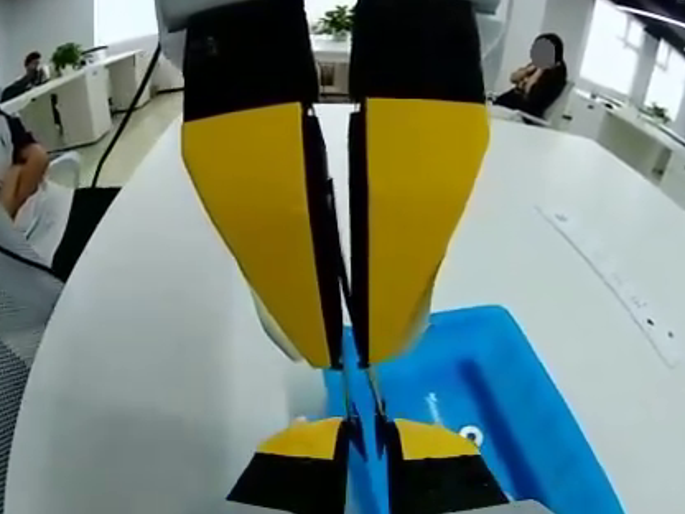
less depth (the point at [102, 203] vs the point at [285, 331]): The point at [285, 331]
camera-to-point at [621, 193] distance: 21 inches
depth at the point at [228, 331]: 10 inches
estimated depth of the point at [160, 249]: 12 inches
